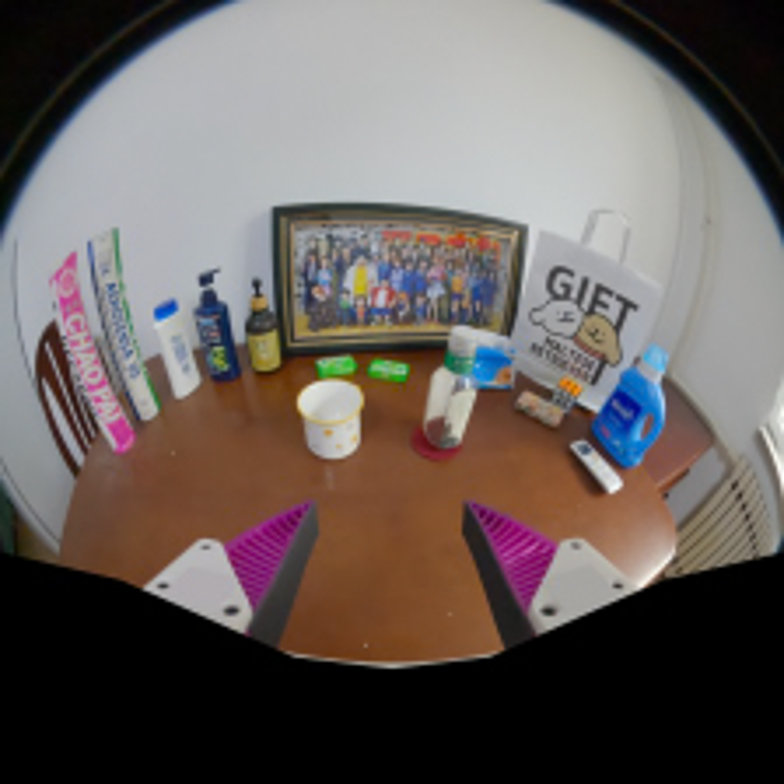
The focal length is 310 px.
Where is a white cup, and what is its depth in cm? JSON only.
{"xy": [334, 421], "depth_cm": 40.5}
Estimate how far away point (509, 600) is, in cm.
7.1
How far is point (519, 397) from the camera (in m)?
0.607
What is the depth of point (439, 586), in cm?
31.5
